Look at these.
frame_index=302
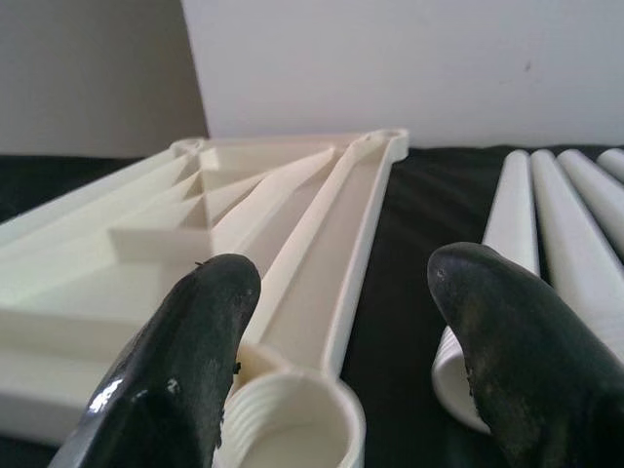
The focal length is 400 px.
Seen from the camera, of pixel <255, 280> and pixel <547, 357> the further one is pixel <255, 280>.
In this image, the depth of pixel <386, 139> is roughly 51.9cm.
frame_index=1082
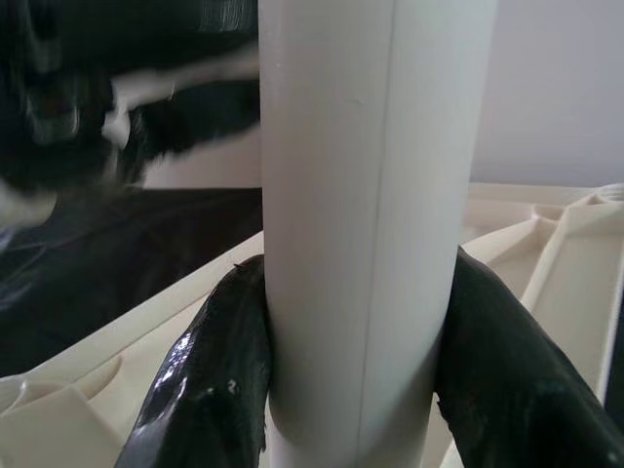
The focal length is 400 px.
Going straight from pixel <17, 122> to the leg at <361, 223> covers 10.6cm.
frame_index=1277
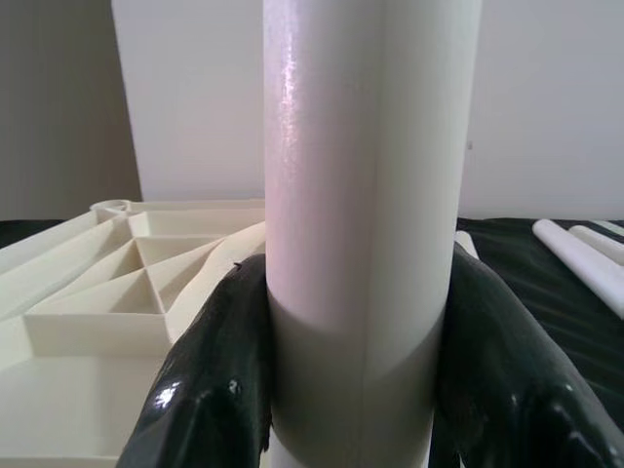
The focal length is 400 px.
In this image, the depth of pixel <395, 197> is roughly 5.9cm.
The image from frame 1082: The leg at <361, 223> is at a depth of 5.9cm.
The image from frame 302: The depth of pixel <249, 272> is 9.6cm.
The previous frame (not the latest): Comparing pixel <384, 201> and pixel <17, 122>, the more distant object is pixel <17, 122>.
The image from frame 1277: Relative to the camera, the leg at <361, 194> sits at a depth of 5.8cm.
